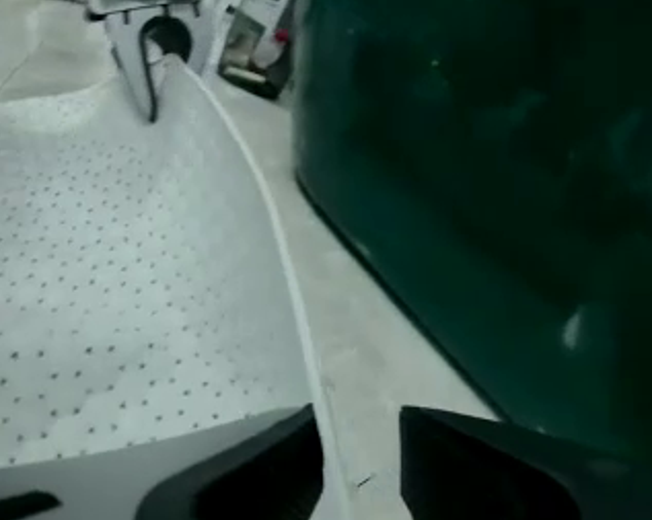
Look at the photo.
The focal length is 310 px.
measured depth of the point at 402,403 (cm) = 27.5
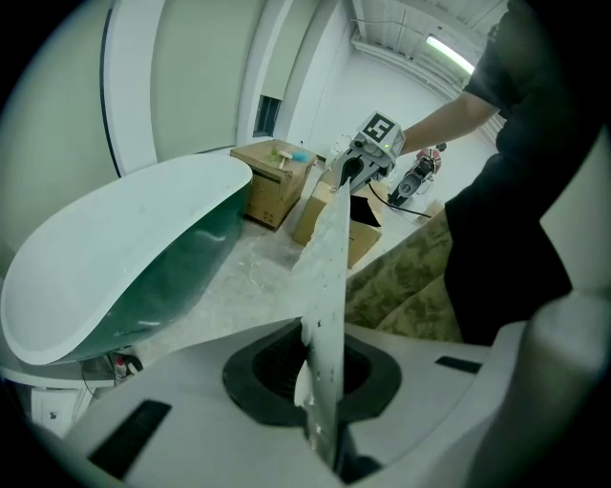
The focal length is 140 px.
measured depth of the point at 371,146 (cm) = 26.6
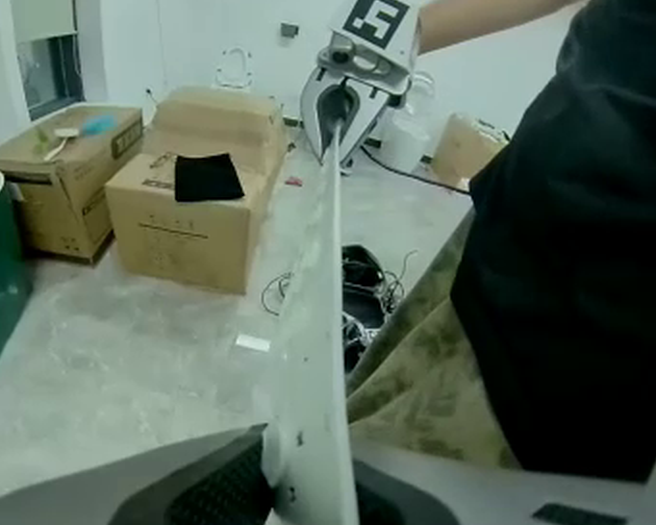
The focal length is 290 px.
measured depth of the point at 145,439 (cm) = 72.1
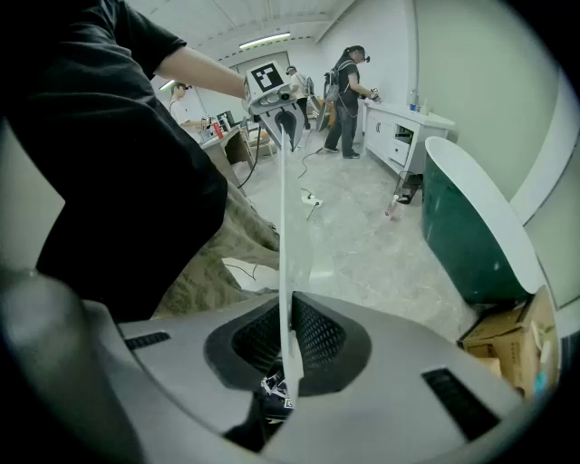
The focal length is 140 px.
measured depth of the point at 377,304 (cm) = 77.4
